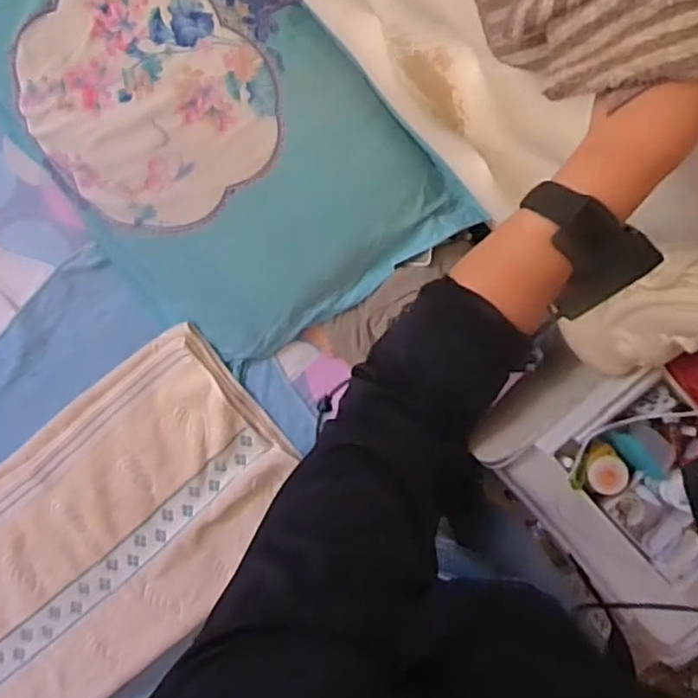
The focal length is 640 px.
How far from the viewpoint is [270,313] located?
0.862 metres

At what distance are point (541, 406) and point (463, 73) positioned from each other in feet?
1.789

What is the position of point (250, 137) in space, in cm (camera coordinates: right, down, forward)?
(-12.6, -27.0, 79.3)

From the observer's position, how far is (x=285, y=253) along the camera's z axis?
83.4cm

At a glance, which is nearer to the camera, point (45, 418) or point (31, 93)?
point (31, 93)

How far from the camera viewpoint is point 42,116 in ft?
2.672

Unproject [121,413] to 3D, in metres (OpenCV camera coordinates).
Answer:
(-0.327, 0.089, 0.909)

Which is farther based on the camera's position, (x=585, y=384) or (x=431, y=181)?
(x=585, y=384)

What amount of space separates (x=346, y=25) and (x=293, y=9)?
0.386 feet

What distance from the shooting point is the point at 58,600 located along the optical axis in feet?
3.059

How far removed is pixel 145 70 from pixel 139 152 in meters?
0.104

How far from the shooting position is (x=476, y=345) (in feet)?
1.272

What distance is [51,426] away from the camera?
2.972 ft

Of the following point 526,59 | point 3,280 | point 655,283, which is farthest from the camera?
point 3,280

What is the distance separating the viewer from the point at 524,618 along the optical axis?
564mm

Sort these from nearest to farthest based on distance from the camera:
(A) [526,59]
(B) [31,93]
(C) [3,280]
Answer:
(A) [526,59] < (B) [31,93] < (C) [3,280]

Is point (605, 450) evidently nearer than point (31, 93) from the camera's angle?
No

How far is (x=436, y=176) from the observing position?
846mm

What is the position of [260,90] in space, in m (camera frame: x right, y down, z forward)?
(-0.112, -0.328, 0.785)

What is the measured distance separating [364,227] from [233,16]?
1.028ft

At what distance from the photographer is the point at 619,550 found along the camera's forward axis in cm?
96.6

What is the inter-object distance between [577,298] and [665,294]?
331 millimetres

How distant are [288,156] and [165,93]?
179 mm
